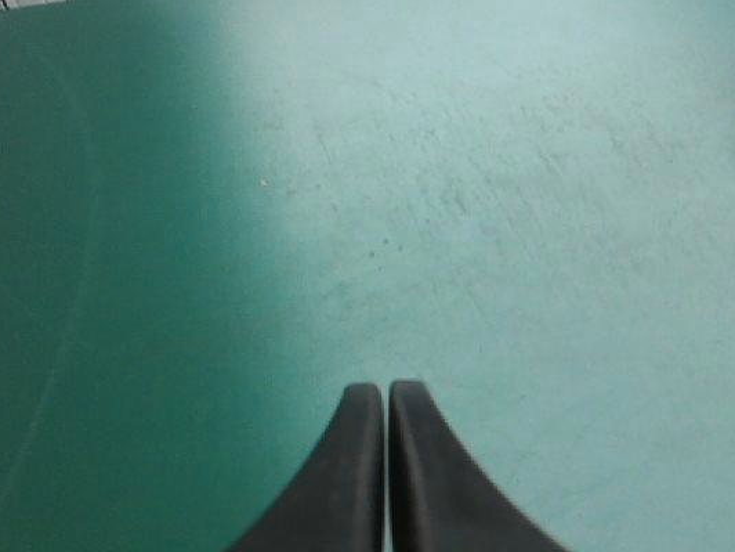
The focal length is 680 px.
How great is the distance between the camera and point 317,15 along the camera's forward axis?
599mm

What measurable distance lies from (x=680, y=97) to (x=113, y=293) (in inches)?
15.21

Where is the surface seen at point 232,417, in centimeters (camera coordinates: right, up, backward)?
(-6.1, -6.4, -31.6)

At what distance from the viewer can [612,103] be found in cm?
46.7

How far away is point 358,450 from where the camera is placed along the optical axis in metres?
0.09

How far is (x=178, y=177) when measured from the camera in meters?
0.45

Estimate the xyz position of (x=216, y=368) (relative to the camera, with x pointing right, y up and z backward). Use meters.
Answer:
(-0.074, -0.045, -0.337)

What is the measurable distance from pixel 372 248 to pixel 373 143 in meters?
0.10

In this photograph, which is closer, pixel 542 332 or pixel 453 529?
pixel 453 529

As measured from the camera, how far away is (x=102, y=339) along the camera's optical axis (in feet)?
1.17

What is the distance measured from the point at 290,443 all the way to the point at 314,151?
218 mm

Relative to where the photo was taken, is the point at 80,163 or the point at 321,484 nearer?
the point at 321,484

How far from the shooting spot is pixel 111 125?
501mm

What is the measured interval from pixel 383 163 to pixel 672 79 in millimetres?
220

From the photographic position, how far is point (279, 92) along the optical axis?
51.4 cm

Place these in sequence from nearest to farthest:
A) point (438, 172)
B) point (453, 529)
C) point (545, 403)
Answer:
point (453, 529), point (545, 403), point (438, 172)

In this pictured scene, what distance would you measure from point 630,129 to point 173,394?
1.068 feet

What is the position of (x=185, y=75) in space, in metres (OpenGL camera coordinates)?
(-0.144, 0.160, -0.543)

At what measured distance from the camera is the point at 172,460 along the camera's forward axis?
304mm

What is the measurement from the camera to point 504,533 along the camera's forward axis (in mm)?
73

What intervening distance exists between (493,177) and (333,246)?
11.2cm

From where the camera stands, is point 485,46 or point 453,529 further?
point 485,46

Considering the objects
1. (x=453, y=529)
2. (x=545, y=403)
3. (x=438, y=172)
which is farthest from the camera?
(x=438, y=172)
